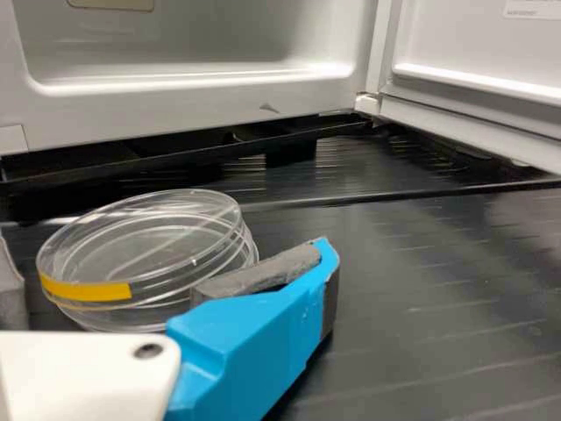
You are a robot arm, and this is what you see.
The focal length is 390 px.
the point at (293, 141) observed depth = 35.5 cm.
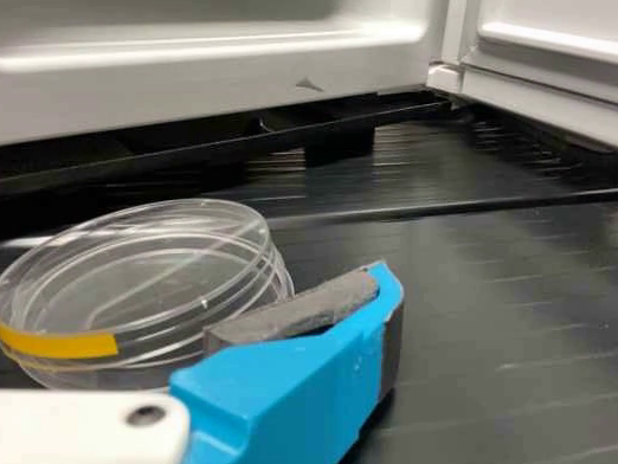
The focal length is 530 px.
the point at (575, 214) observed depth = 28.2 cm.
